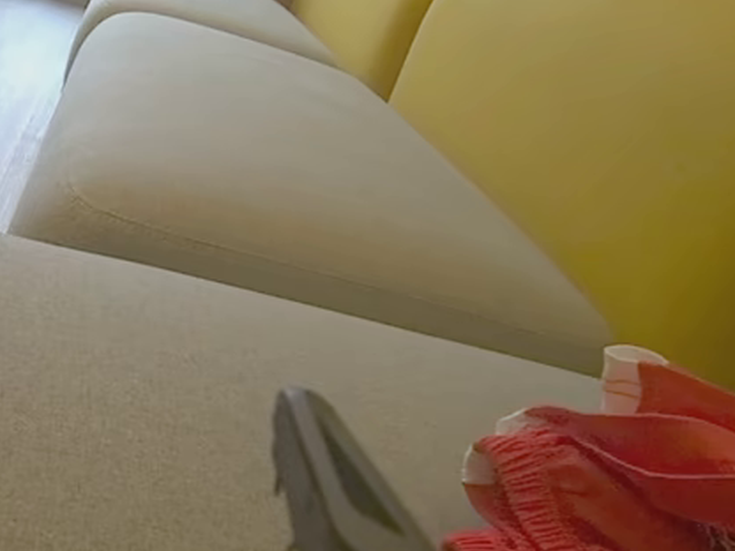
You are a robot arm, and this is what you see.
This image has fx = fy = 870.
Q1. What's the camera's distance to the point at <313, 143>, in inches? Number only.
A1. 42.4

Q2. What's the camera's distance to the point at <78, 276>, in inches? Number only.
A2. 18.8

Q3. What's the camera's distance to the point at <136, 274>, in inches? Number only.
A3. 20.0

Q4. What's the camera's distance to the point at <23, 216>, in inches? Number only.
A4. 29.9

